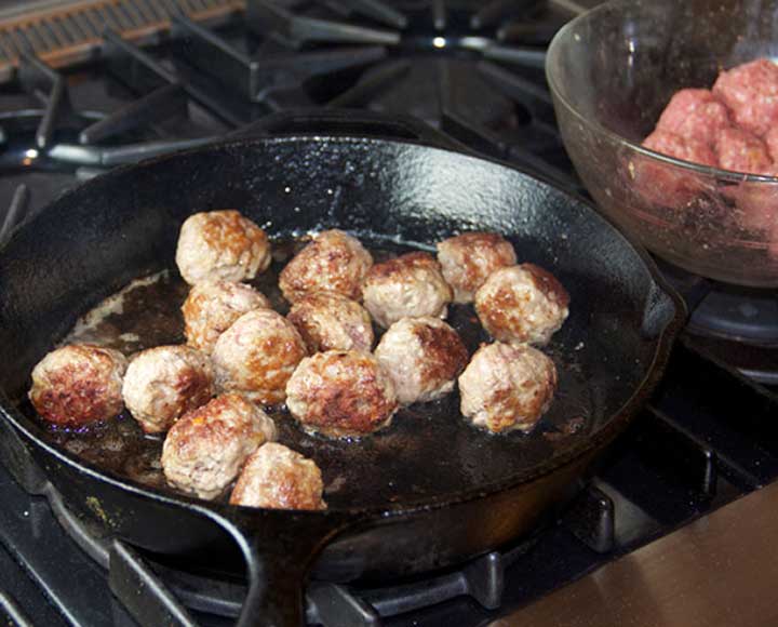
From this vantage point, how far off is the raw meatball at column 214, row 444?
~28.1 inches
